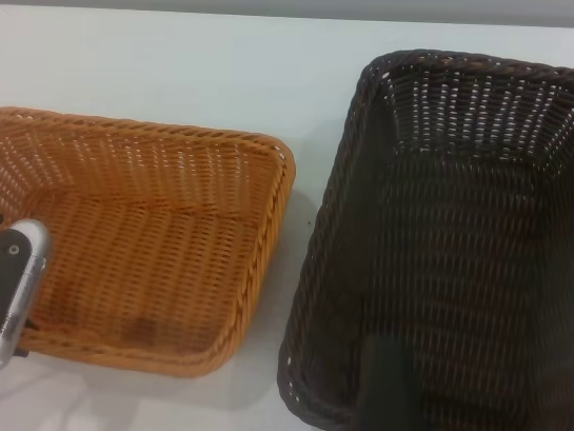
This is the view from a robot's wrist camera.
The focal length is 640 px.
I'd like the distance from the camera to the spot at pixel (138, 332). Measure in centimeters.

Estimated at 53.4 centimeters.

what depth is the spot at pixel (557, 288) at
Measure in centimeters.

I'd estimate 46.7 centimeters.

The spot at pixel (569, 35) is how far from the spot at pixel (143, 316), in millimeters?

491 millimeters or so.

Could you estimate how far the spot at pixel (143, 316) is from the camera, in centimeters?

Close to 54.1 centimeters.

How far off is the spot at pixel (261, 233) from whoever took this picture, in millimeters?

Estimated at 460 millimeters.

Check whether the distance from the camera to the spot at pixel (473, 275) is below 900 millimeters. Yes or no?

yes

